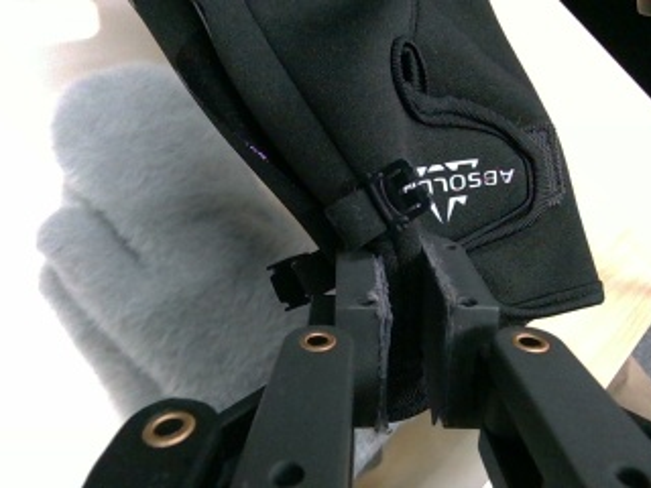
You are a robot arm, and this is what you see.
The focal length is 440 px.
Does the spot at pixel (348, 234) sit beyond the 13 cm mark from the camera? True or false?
False
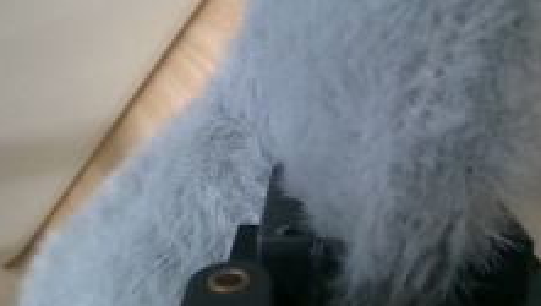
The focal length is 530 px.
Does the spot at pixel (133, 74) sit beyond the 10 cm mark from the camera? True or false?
True
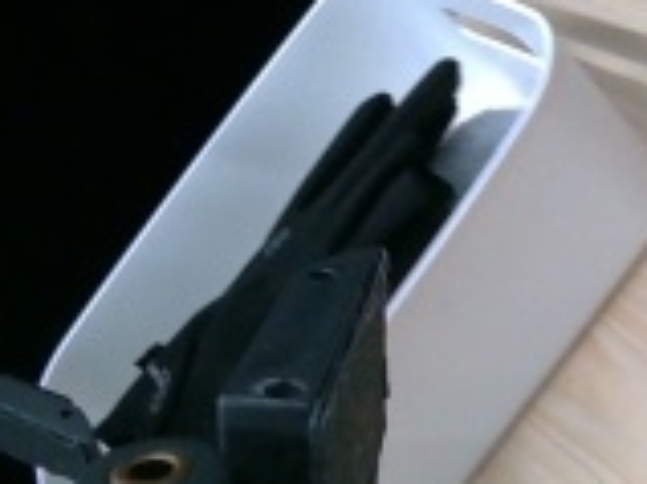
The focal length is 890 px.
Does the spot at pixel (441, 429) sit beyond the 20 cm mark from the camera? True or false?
True
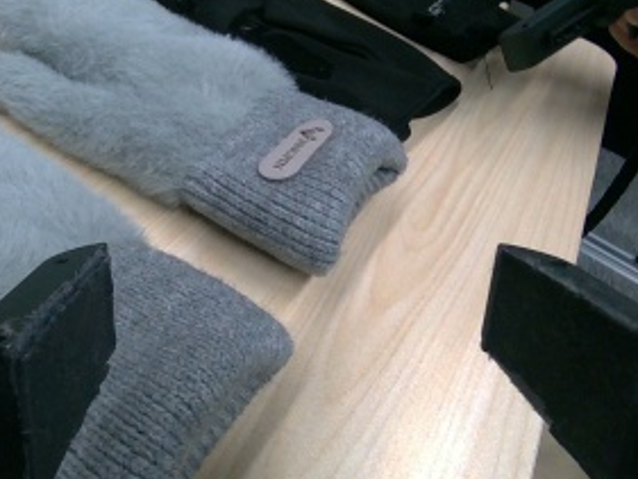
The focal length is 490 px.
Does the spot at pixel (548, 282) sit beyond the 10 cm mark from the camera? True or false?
False
